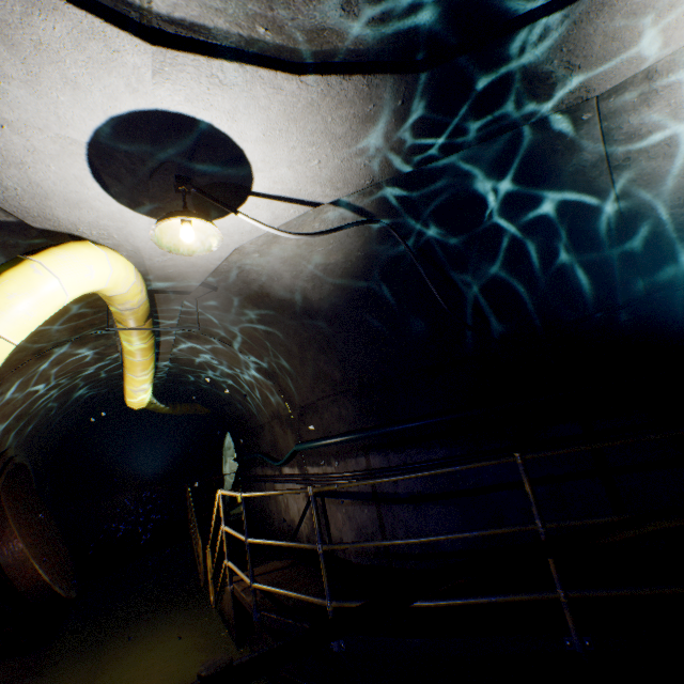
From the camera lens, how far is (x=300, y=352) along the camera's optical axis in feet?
16.4

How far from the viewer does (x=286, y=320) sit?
4730 mm

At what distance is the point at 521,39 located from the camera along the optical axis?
211 centimetres

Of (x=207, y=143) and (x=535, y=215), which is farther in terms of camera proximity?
(x=535, y=215)

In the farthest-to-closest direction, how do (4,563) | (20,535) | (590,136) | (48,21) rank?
(20,535), (4,563), (590,136), (48,21)

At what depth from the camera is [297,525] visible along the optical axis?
20.8 ft

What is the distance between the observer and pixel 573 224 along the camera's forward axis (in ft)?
11.6

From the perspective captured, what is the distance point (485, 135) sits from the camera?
2.79 m

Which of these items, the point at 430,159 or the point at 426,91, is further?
the point at 430,159

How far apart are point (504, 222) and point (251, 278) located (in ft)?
9.66

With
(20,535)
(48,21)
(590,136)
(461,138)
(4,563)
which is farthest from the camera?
(20,535)

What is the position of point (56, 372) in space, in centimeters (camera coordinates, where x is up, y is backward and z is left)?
(-49, -546, 457)

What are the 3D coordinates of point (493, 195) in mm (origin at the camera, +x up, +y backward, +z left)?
(1459, -3395, -1501)

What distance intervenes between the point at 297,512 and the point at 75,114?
6.25 meters

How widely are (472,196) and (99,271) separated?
344cm

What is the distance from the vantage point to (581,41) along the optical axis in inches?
86.4

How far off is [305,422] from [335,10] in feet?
16.4

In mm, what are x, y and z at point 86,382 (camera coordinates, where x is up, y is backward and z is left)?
(-791, -6754, 5055)

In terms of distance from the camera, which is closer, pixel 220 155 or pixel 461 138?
pixel 220 155

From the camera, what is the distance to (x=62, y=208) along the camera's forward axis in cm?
266

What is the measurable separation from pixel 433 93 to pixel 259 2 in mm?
1219

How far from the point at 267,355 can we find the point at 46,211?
336 centimetres

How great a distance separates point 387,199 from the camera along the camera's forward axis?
133 inches
